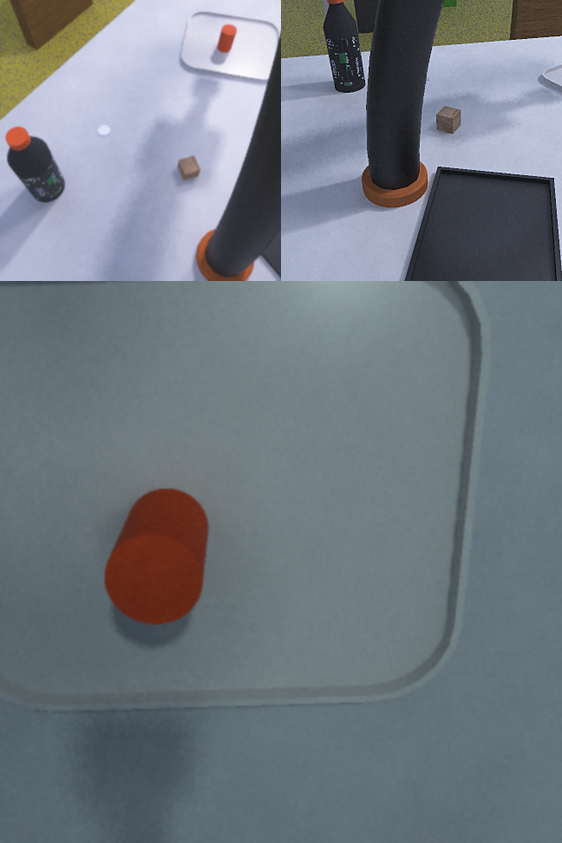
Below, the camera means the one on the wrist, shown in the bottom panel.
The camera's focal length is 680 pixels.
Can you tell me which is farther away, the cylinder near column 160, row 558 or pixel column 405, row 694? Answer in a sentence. Pixel column 405, row 694 is further away.
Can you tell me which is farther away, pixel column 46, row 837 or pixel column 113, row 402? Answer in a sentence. Pixel column 46, row 837 is further away.
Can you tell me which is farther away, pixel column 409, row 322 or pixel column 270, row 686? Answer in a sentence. Pixel column 270, row 686 is further away.
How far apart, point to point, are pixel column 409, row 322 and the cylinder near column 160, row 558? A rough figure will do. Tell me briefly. Around 124 mm, point to point.
